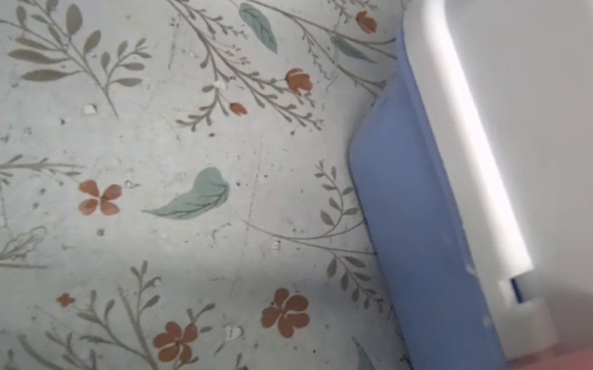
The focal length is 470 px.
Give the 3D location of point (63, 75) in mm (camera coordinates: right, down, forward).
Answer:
(-72, -32, 188)

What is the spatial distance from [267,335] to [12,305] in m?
0.071

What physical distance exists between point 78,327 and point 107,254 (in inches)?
0.87

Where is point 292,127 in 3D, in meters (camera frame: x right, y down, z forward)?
(0.001, -0.021, 0.206)

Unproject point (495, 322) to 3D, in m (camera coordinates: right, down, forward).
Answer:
(0.054, 0.035, 0.119)

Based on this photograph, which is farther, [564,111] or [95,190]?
[95,190]

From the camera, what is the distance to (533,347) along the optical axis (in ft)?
0.356

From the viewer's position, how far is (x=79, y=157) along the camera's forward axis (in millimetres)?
178

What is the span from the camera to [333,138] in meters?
0.210

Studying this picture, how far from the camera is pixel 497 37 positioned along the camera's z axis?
12.1cm

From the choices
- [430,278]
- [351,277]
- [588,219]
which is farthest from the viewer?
[351,277]

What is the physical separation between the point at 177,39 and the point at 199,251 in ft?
0.261

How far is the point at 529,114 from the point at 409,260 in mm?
72

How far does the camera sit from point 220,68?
0.679ft

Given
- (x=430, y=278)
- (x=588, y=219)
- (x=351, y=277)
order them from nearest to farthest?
(x=588, y=219)
(x=430, y=278)
(x=351, y=277)

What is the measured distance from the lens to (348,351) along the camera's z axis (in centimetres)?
17.4

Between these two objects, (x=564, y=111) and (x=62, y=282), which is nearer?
(x=564, y=111)

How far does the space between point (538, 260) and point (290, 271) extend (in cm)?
9.5

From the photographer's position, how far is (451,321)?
14.8 cm

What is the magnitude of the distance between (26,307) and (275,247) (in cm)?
7.3

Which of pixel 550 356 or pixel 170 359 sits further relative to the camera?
pixel 170 359

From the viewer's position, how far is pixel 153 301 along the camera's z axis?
6.51 inches

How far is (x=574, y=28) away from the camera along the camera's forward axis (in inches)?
3.98
